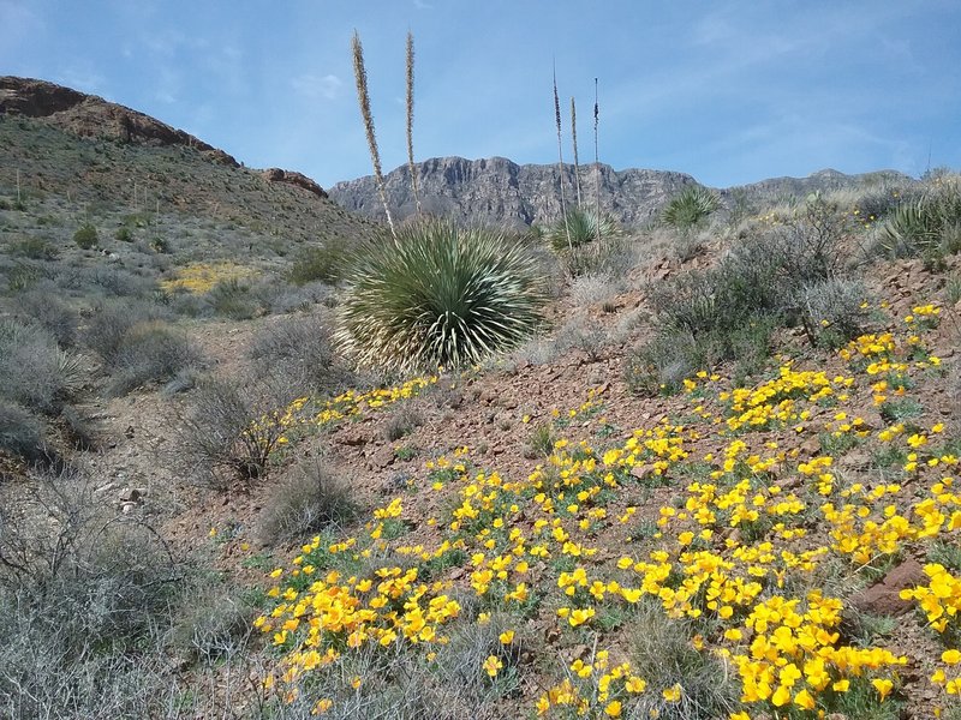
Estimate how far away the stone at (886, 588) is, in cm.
251.6
